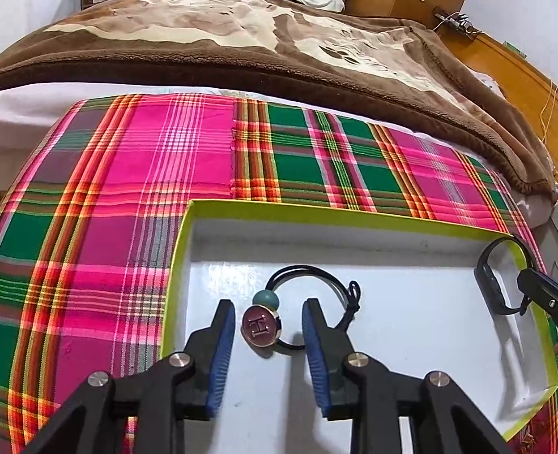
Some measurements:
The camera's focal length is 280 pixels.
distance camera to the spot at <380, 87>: 50.9 cm.
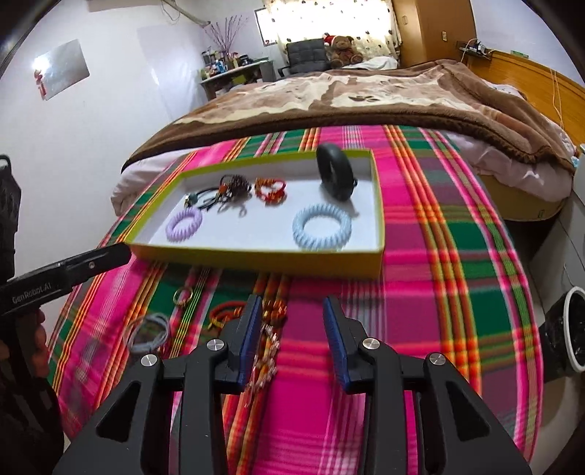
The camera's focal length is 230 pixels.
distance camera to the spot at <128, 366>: 14.5 cm.
